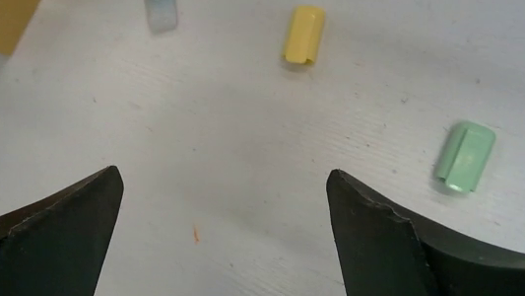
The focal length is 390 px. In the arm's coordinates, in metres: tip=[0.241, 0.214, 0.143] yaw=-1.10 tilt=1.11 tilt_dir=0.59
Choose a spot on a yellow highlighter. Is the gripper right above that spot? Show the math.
Yellow highlighter: pixel (303, 36)
Where the gripper would land: (274, 197)
Gap right in the picture ≈ 0.025 m
Gap up in the picture ≈ 0.108 m
Picture right, in the arm's axes = (cos(yaw), sin(yaw)) = (cos(-1.10), sin(-1.10)) = (0.454, -0.891)
Picture up, in the arm's axes = (-sin(yaw), cos(yaw)) = (0.891, 0.454)
Move = gap right × picture right + gap up × picture up = 0.025 × (0.454, -0.891) + 0.108 × (0.891, 0.454) = (0.108, 0.027) m
Target = tip + move = (0.241, 0.214) + (0.108, 0.027) = (0.349, 0.241) m
Distance to move = √(0.108² + 0.027²) = 0.111 m
Lined up (within 0.02 m)? 0.111 ≥ 0.02, so no
